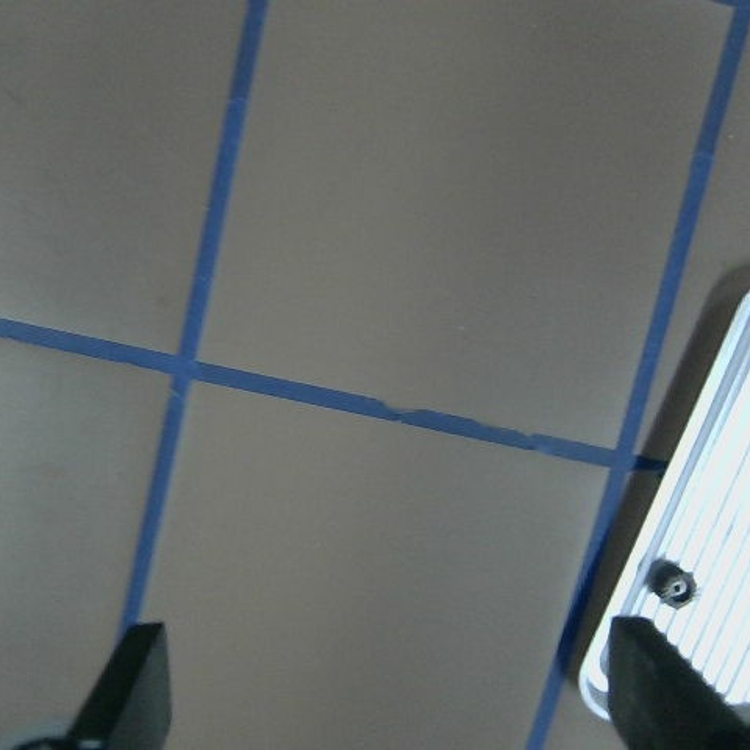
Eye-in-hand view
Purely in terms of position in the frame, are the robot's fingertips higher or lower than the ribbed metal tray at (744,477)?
In the frame, the robot's fingertips appear lower than the ribbed metal tray at (744,477).
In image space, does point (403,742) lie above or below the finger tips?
In the frame, point (403,742) is below the finger tips.
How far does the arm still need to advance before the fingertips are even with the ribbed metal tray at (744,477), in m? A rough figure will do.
Around 0.23 meters forward.
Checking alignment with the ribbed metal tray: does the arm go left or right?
The answer is right.
